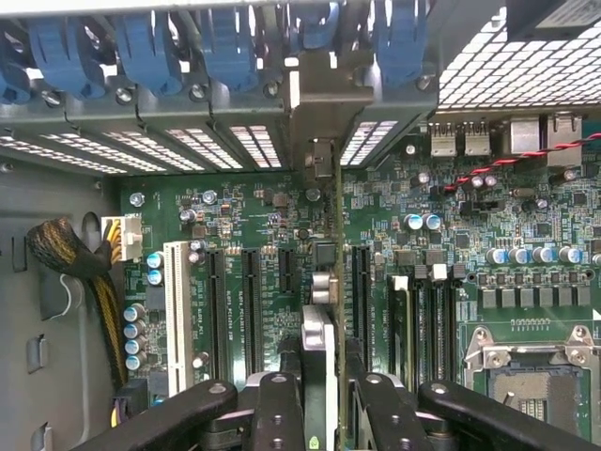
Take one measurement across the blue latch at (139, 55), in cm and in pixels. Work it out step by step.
Actual size ≈ 1.2 cm
Edge pixels: (121, 60), (171, 49)
Size in the image = sqrt((171 - 121)^2 + (60 - 49)^2) = 51 px
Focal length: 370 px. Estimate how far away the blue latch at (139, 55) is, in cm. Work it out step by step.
Distance = focal length * actual size / size in the image = 370 * 1.2 / 51 = 8.7 cm
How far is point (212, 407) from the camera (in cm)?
9.2
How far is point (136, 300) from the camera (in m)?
0.213
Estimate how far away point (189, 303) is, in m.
0.210
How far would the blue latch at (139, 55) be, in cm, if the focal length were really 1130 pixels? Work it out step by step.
Distance = focal length * actual size / size in the image = 1130 * 1.2 / 51 = 26.6 cm
